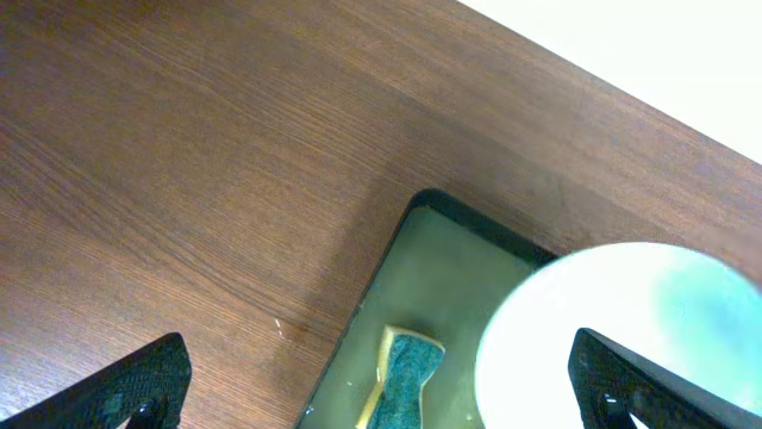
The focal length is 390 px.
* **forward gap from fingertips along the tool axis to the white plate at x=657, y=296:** 12.0 cm.
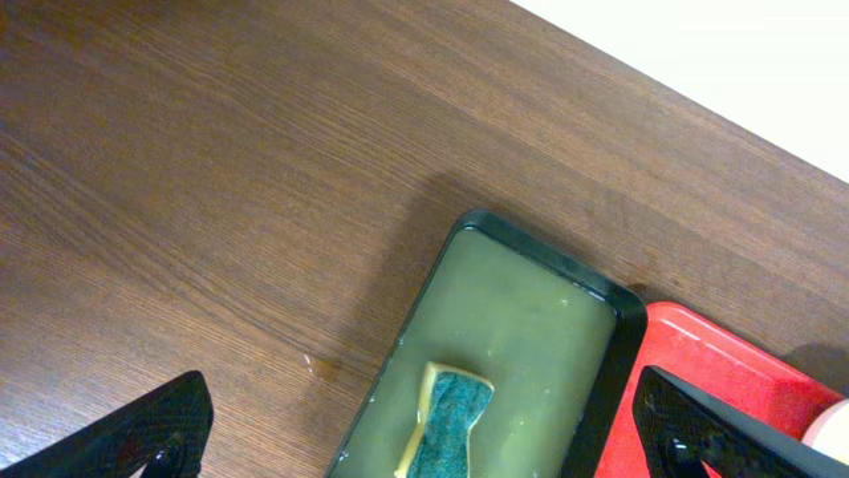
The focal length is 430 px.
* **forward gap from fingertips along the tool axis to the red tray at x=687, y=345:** 25.4 cm.
